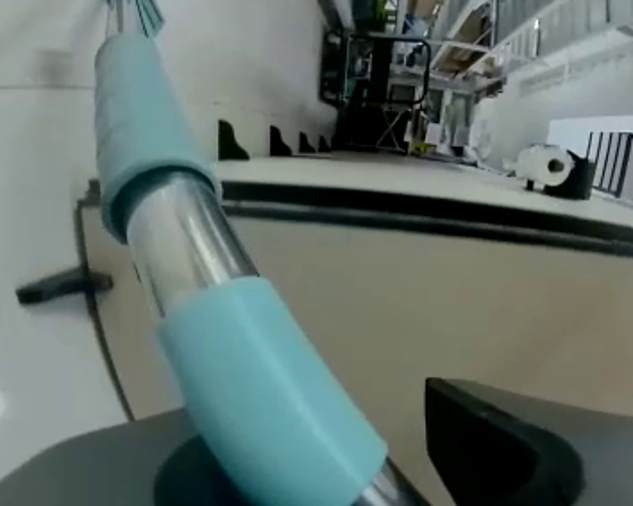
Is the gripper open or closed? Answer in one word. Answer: Open
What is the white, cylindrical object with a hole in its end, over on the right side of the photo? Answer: A paper roll
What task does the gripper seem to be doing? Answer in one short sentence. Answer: It seems to be reaching to grasp a pole with light blue grips.
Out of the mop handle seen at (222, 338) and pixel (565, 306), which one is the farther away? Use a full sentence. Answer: Between pixel (565, 306) and the mop handle seen at (222, 338), the one that lies farther from the camera is pixel (565, 306).
